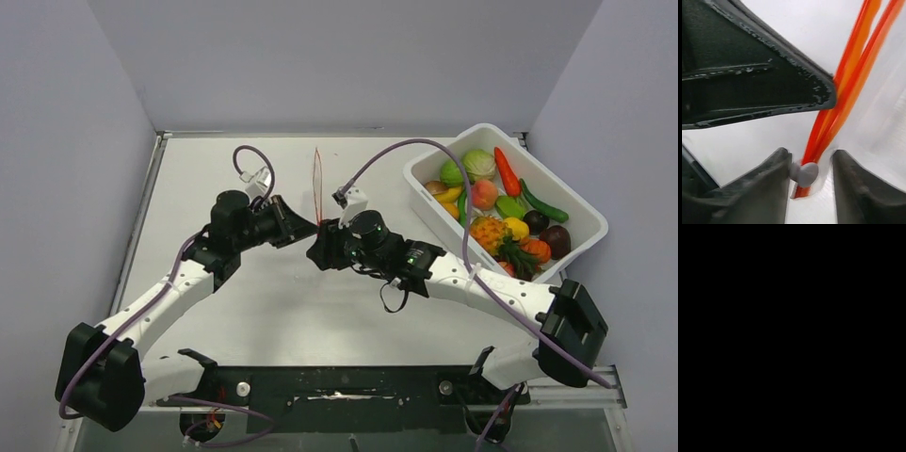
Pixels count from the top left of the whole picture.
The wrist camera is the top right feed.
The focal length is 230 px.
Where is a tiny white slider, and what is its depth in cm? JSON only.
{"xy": [804, 173], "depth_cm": 12.9}
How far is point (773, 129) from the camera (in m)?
0.39
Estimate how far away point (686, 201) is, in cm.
3.7
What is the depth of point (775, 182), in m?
0.10
